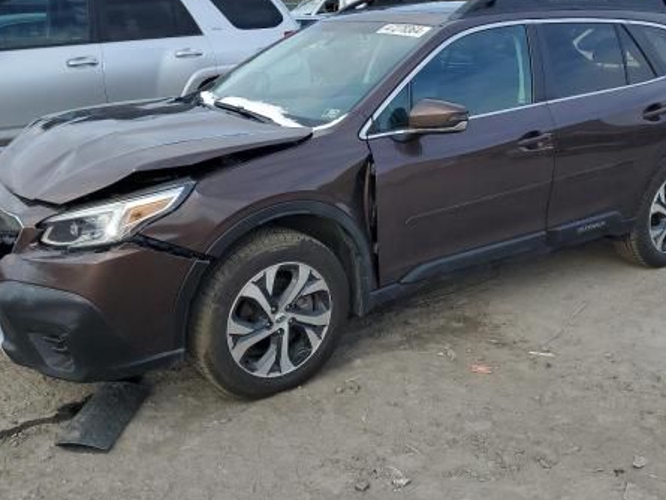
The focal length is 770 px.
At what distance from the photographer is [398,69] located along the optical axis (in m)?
3.77

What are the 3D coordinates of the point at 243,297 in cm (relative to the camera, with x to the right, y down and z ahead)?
(-39, 20, 331)

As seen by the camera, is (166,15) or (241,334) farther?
(166,15)

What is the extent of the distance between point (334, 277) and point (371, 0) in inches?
90.0

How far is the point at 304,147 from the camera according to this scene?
3.46 metres

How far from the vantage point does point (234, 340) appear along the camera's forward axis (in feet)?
11.0

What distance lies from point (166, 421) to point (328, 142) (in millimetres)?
1435

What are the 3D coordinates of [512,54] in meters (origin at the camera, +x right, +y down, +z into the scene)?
(1.00, -1.08, 4.20)

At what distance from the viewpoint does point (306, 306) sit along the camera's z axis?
3550mm

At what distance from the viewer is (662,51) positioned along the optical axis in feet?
16.1

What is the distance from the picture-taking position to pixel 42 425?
3.38m

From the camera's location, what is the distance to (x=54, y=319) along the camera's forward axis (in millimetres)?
3007

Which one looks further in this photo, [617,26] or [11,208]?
[617,26]

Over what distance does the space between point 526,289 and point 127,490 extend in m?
2.85

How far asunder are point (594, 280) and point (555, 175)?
1064 mm

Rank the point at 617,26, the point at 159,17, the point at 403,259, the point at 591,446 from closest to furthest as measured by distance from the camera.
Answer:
the point at 591,446 → the point at 403,259 → the point at 617,26 → the point at 159,17

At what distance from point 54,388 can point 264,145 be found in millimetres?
1529

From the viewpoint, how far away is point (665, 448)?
126 inches

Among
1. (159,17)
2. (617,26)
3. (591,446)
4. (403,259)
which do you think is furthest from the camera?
(159,17)

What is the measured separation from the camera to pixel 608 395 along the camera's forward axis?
11.8 feet

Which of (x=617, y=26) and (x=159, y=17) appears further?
(x=159, y=17)

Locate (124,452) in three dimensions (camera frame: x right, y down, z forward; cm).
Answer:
(-85, 83, 319)

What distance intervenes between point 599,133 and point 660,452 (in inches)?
78.2
